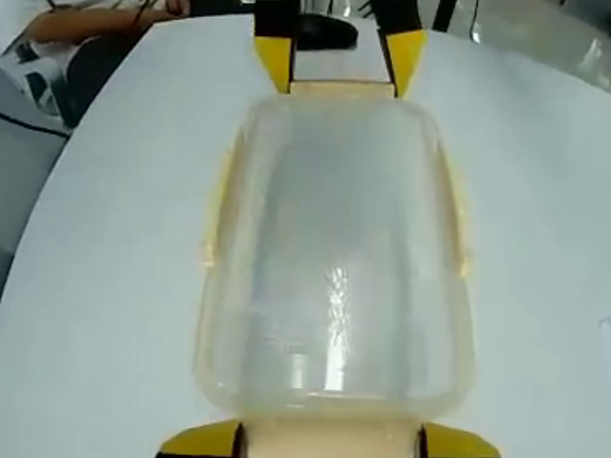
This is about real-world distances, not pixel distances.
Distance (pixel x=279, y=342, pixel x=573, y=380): 24.7cm.
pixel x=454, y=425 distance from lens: 20.0cm.
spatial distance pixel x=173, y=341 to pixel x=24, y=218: 23.6cm.
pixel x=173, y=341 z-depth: 23.1cm.
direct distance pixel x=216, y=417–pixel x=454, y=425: 16.4cm.
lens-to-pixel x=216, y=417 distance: 20.5cm.
